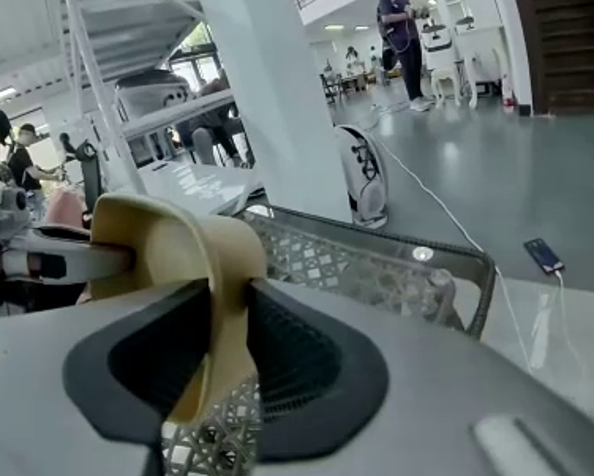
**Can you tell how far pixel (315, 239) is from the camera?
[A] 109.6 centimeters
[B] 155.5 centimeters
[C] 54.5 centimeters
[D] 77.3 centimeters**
C

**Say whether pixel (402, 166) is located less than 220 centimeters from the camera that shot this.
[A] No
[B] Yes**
B

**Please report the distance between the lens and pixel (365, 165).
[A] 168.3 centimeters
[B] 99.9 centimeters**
B

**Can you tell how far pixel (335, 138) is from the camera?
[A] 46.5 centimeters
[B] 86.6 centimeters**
B

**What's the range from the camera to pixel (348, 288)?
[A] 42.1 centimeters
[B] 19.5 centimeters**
A

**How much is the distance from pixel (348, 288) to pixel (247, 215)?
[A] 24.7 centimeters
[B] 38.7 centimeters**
B

